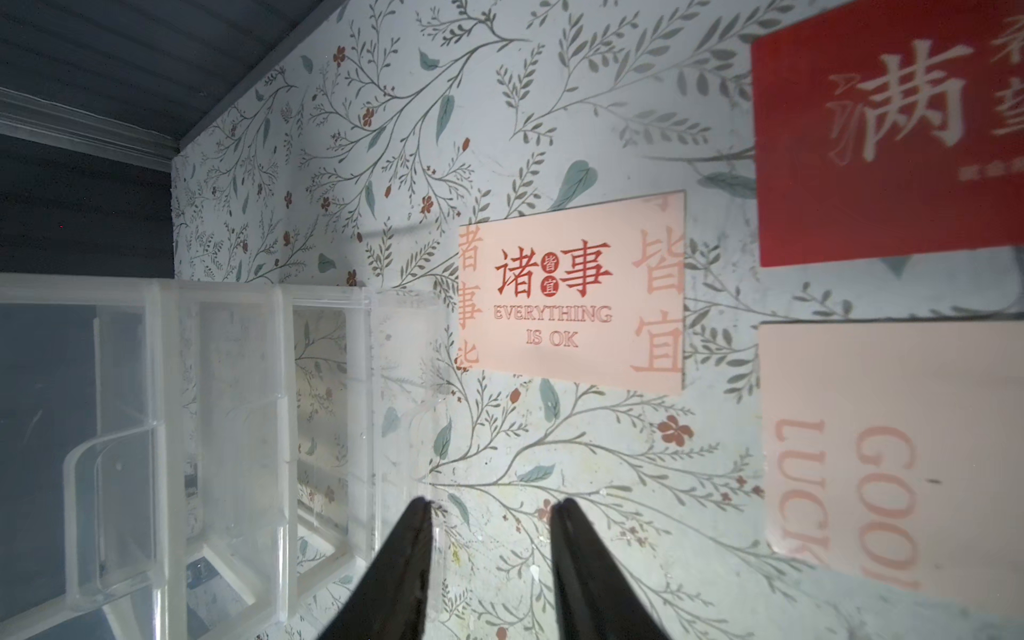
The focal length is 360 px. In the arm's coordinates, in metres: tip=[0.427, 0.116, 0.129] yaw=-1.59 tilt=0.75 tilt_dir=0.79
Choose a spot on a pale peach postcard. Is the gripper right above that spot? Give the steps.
Pale peach postcard: pixel (570, 281)
Where the gripper would land: (621, 421)
Gap right in the picture ~ -0.027 m
Gap up in the picture ~ 0.071 m
Picture right, in the arm's axes = (cos(yaw), sin(yaw)) = (cos(-1.59), sin(-1.59)) = (-0.019, -1.000)
Picture up, in the arm's axes = (-sin(yaw), cos(yaw)) = (1.000, -0.019)
Move = gap right * picture right + gap up * picture up = -0.027 * (-0.019, -1.000) + 0.071 * (1.000, -0.019) = (0.072, 0.026) m
Target = tip + move = (0.427, 0.116) + (0.072, 0.026) = (0.499, 0.142) m
Length of the move = sqrt(0.072**2 + 0.026**2) = 0.077 m
Lined up (within 0.02 m)? 0.077 >= 0.02, so no
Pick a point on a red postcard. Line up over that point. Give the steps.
Red postcard: pixel (890, 83)
Where the gripper would land: (621, 421)
Gap right in the picture ~ 0.100 m
Gap up in the picture ~ 0.132 m
Picture right, in the arm's axes = (cos(yaw), sin(yaw)) = (cos(-1.59), sin(-1.59)) = (-0.019, -1.000)
Picture up, in the arm's axes = (-sin(yaw), cos(yaw)) = (1.000, -0.019)
Move = gap right * picture right + gap up * picture up = 0.100 * (-0.019, -1.000) + 0.132 * (1.000, -0.019) = (0.130, -0.103) m
Target = tip + move = (0.427, 0.116) + (0.130, -0.103) = (0.557, 0.013) m
Length of the move = sqrt(0.130**2 + (-0.103)**2) = 0.166 m
Lined up before the move (within 0.02 m)? 0.166 >= 0.02, so no
